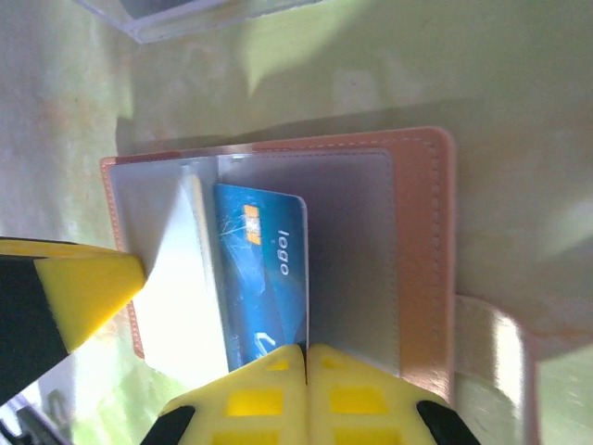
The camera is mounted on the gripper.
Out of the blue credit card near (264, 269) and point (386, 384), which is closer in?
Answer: point (386, 384)
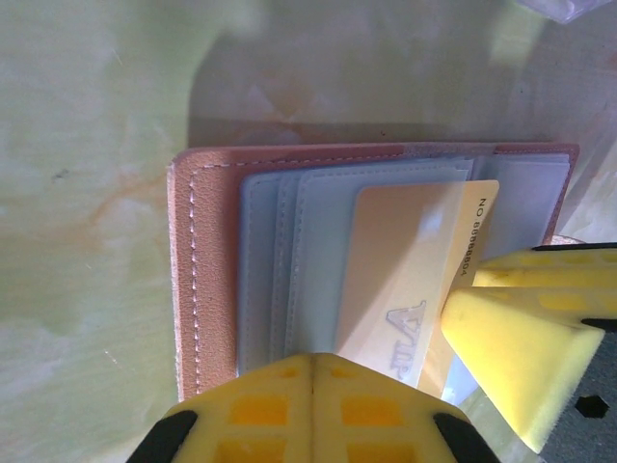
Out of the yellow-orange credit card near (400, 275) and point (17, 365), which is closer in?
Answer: point (17, 365)
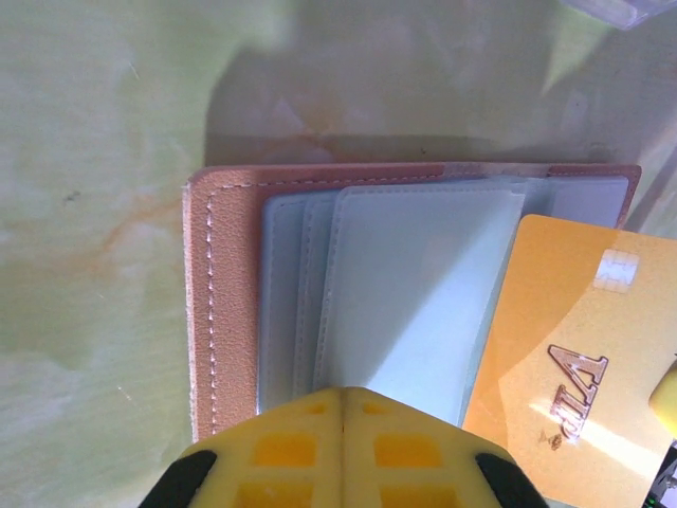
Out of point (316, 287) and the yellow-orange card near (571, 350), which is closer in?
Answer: point (316, 287)
